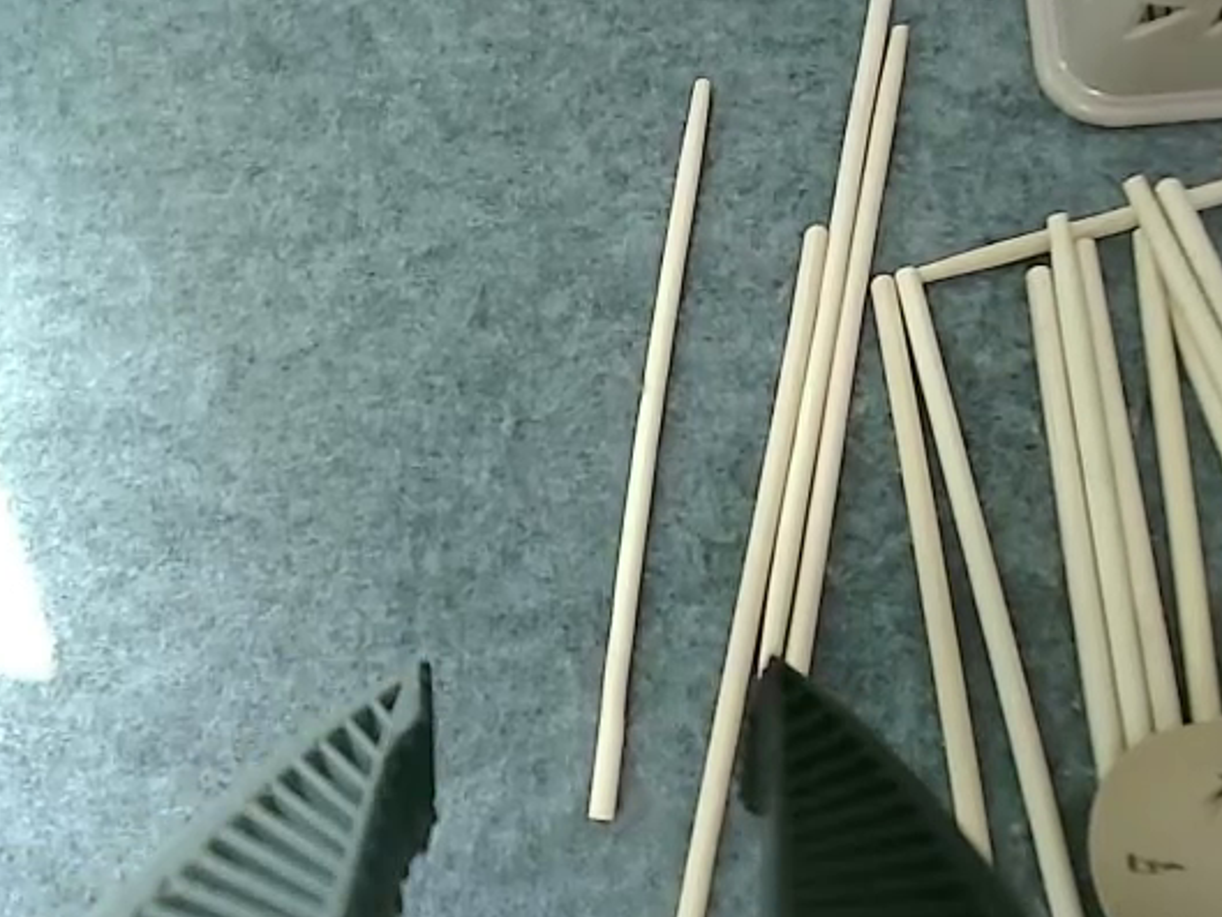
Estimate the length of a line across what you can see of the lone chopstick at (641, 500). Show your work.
True size ≈ 19.3 cm
Opposite edges: (599, 821), (696, 82)
Size in pixels = √((696 - 599)² + (821 - 82)²) = 745 px
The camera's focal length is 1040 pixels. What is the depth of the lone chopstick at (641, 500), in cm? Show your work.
Depth = focal length × true size / size in pixels = 1040 × 19.3 / 745 = 26.9 cm
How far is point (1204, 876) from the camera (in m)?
0.17
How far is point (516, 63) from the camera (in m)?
0.29
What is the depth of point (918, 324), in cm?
25.0
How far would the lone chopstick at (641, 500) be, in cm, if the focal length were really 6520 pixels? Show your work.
Depth = focal length × true size / size in pixels = 6520 × 19.3 / 745 = 168.9 cm
